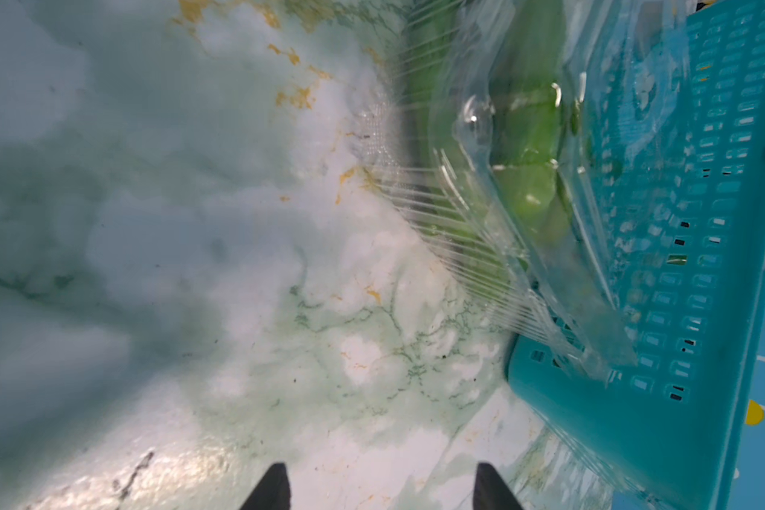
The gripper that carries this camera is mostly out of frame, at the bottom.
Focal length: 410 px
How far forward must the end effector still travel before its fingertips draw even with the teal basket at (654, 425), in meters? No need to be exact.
0.06 m
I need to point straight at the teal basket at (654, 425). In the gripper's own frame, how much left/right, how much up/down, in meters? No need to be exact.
0.12 m right / 0.05 m down
